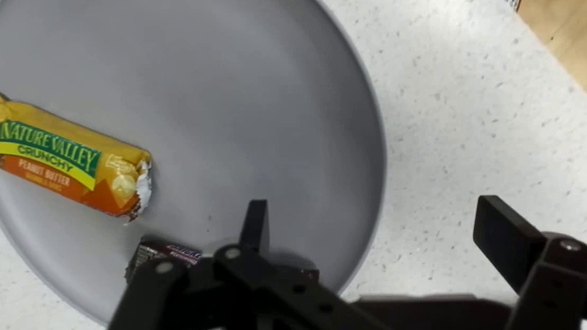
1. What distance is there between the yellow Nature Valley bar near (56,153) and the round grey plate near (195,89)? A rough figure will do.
89 millimeters.
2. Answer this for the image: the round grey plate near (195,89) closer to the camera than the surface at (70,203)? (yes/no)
Yes.
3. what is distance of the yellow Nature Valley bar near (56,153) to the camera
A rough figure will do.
227 millimeters.
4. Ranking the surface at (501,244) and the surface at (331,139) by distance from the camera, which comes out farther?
The surface at (331,139).
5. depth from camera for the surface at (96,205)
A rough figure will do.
231 millimeters.
